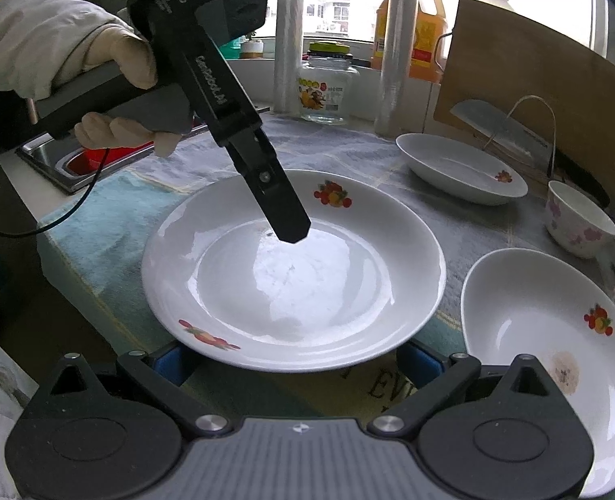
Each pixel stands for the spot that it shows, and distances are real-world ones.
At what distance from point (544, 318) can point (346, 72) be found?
472 mm

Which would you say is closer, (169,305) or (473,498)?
(473,498)

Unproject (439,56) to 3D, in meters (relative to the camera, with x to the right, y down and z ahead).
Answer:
(0.249, -0.367, 0.442)

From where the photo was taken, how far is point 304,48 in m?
0.64

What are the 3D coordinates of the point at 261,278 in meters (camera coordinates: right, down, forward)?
(-0.029, 0.018, 0.189)

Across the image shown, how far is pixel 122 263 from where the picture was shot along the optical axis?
193 mm

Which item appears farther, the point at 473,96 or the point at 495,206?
the point at 473,96

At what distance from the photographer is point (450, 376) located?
0.07 meters

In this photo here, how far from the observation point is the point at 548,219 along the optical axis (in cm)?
26.5

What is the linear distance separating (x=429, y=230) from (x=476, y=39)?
41.0cm

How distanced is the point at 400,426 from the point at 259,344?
10.1 centimetres

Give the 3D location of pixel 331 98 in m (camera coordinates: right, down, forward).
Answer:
(0.043, -0.264, 0.477)

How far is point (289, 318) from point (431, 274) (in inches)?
3.42

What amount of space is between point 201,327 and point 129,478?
111 millimetres

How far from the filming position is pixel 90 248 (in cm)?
20.6

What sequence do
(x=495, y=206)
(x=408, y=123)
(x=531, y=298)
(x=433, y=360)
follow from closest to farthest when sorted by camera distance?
(x=433, y=360) < (x=531, y=298) < (x=495, y=206) < (x=408, y=123)

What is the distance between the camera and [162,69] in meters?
0.15

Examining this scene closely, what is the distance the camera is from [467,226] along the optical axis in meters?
0.27

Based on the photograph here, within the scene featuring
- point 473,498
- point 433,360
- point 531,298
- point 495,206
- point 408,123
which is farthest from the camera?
point 408,123

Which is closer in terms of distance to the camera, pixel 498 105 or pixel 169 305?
pixel 169 305

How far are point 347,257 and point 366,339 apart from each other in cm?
7.5

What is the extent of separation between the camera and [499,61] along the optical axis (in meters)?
0.33

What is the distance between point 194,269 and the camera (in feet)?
0.60
